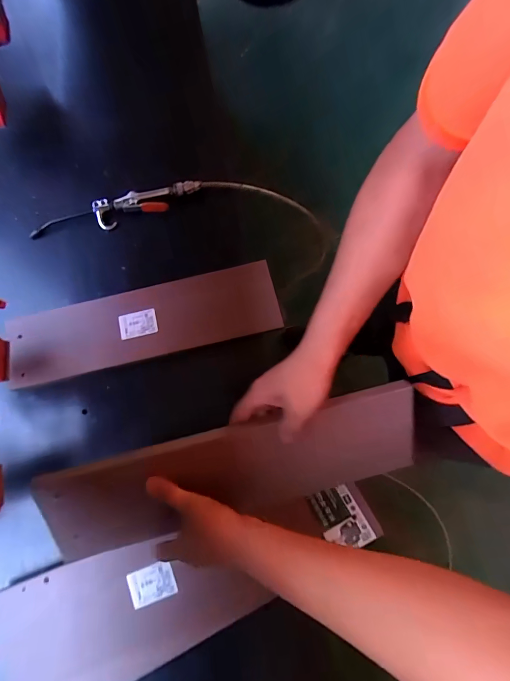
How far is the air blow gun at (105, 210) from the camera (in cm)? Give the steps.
Endpoints: (39, 227), (196, 192)
Physical size: about 29.8 cm
Size in pixels = sqrt((196 - 39)^2 + (227 - 192)^2) = 161 px
Focal length: about 360 px
Distance from the camera = focal length * physical size / size in pixels = 360 * 29.8 / 161 = 66.6 cm
